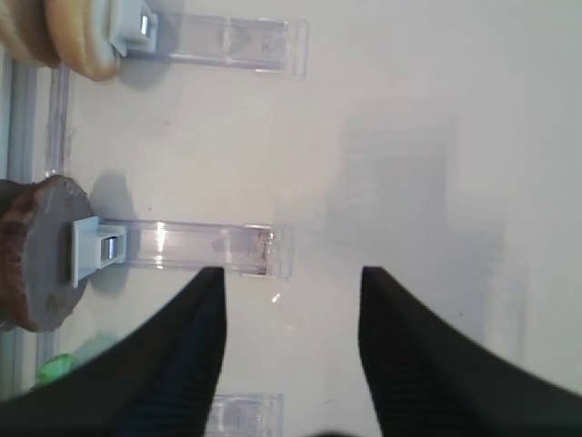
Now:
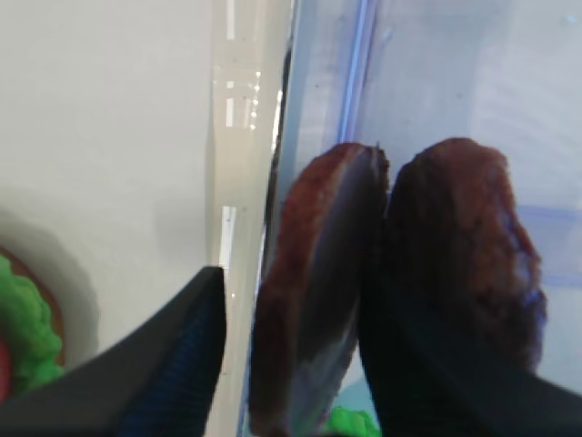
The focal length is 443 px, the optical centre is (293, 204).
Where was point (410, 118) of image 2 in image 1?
[90, 175]
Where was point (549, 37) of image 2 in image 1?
[158, 131]
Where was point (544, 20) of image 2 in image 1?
[153, 123]
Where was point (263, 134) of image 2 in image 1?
hidden
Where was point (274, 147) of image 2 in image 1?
hidden
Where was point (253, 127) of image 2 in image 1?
hidden
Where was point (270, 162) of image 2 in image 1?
hidden
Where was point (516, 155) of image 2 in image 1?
[153, 193]
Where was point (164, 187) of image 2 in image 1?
out of view
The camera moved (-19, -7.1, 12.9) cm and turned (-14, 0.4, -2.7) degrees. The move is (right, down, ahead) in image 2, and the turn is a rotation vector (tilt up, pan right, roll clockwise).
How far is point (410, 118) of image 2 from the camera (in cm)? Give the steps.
Same point in image 1: (90, 175)
Lens distortion: small
With the camera's turn undone = (90, 175) rotated by (14, -0.4, 2.7) degrees = (80, 52)
Parallax in x = 80 − 410 = -330 px
Pixels from centre = 80 − 293 = -213 px
Depth = (focal length × move right − pixels from centre × move ahead) / parallax = (443 × (-19) − (-213) × 12.9) / (-330) = (-8417 − (-2747.7)) / (-330) = -5669.3 / (-330) = 17.2 cm
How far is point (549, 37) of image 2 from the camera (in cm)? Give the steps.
Same point in image 1: (158, 131)
Lens distortion: small
With the camera's turn undone = (158, 131) rotated by (14, -0.4, 2.7) degrees = (151, 5)
Parallax in x = 151 − 549 = -398 px
Pixels from centre = 151 − 293 = -142 px
Depth = (focal length × move right − pixels from centre × move ahead) / parallax = (443 × (-19) − (-142) × 12.9) / (-398) = (-8417 − (-1831.8)) / (-398) = -6585.2 / (-398) = 16.5 cm
